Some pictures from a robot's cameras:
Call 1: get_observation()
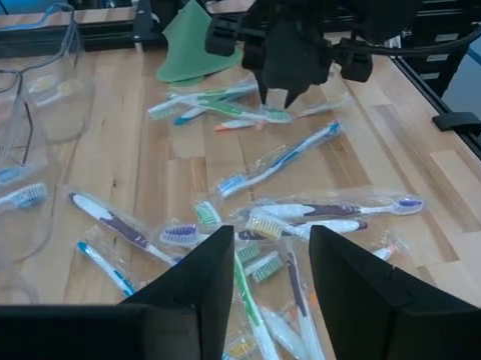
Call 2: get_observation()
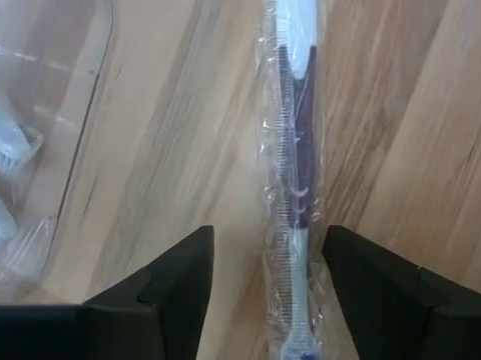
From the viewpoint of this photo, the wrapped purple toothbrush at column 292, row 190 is 9.9 cm away.
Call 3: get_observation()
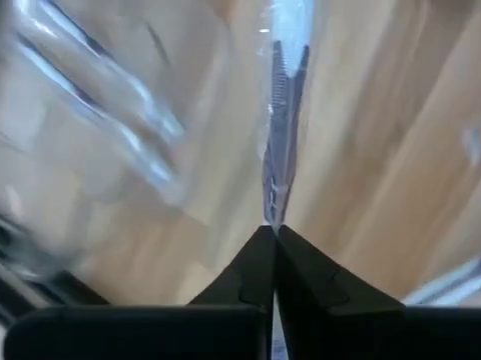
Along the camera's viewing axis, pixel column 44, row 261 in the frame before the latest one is 12.6 cm out.
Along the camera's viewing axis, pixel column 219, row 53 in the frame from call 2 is 11.1 cm out.
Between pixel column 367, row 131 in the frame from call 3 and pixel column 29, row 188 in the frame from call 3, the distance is 28.6 cm.
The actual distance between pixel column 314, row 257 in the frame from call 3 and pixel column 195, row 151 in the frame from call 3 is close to 16.2 cm.
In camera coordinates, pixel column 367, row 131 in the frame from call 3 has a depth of 18.7 cm.
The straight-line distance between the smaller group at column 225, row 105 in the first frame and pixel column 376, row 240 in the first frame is 26.3 cm.
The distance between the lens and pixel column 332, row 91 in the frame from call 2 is 10.1 cm.
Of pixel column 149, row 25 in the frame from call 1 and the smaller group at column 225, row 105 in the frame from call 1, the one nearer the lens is the smaller group at column 225, row 105 in the frame from call 1.
